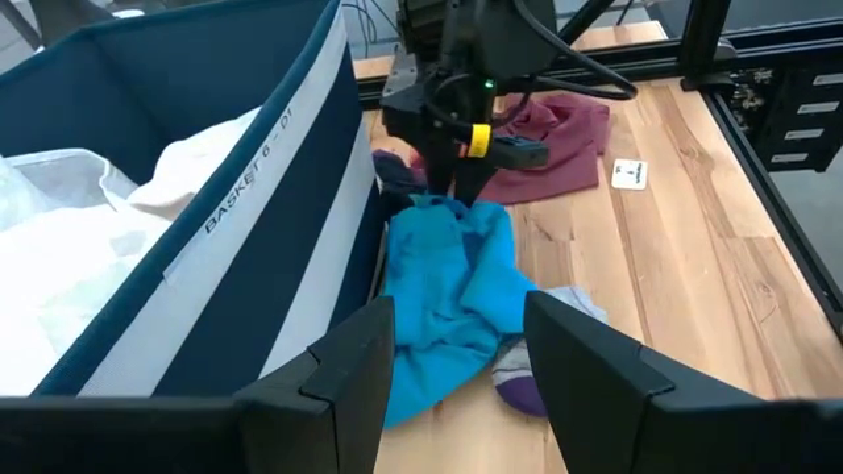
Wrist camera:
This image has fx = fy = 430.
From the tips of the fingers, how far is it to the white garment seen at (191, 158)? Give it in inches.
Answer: Looks like 11.8in.
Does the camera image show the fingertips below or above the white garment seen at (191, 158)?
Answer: The fingertips appear below the white garment seen at (191, 158) in the camera image.
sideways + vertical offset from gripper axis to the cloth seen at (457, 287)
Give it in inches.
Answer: Move 0.7in right and 4.4in down.
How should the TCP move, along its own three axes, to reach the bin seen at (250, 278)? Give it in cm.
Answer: Move 9.7cm left, 3.4cm down and 9.5cm forward.
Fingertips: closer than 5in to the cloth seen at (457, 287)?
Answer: no
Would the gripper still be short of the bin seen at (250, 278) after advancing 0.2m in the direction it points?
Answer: no
